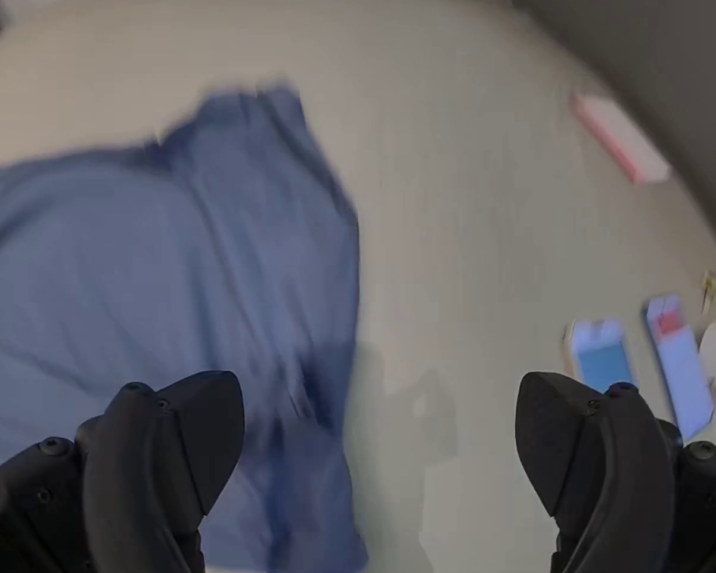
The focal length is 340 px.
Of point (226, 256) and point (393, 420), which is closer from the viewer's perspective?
point (393, 420)

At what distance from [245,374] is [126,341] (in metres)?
0.106

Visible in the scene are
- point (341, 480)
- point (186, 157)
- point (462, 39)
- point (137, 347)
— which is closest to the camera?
point (341, 480)

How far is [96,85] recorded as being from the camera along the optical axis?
0.373 metres

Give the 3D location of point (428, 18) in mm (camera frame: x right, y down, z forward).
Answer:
(154, -594, 580)

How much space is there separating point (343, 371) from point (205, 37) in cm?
59.2

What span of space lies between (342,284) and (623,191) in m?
0.446

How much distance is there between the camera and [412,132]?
37.9cm

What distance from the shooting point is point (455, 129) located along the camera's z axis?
395 mm

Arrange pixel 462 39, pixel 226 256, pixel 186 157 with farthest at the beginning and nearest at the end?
pixel 462 39, pixel 186 157, pixel 226 256

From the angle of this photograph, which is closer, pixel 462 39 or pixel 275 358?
pixel 275 358

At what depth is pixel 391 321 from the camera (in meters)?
0.275

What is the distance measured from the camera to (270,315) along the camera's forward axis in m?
0.262

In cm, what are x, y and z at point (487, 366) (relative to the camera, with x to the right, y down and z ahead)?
(10.6, 7.0, 26.5)

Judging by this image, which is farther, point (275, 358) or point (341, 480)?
point (275, 358)

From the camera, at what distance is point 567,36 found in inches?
25.21

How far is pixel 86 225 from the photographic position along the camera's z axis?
27.4 centimetres

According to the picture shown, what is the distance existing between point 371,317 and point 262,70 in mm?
393

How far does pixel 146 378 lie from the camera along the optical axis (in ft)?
0.749

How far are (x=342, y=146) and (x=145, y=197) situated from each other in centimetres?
22.2

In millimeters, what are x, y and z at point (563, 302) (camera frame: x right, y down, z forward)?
(203, 22, 298)

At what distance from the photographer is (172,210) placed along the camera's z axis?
0.294 metres

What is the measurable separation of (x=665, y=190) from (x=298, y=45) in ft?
2.289
